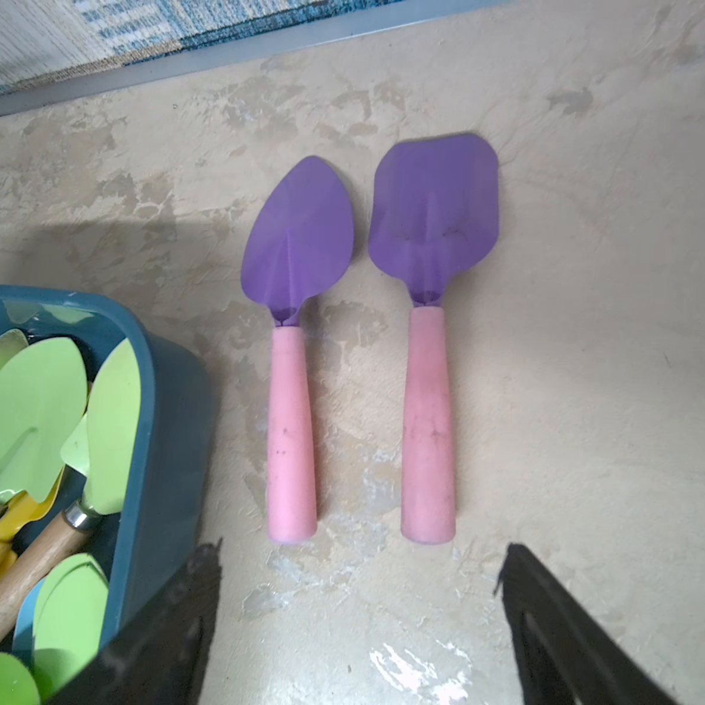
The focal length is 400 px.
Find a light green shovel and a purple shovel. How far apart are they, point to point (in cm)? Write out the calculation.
Light green shovel: at (116, 392), depth ≈ 23.4 cm
Purple shovel: at (299, 245), depth ≈ 21.9 cm
Gap across the image ≈ 13.6 cm
Depth gap = 23.4 - 21.9 = 1.5 cm
Distance = √(gap across the image² + depth gap²) = √(13.6² + 1.5²) = 13.7 cm
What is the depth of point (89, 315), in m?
0.203
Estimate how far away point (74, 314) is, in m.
0.206
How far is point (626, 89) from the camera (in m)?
0.207
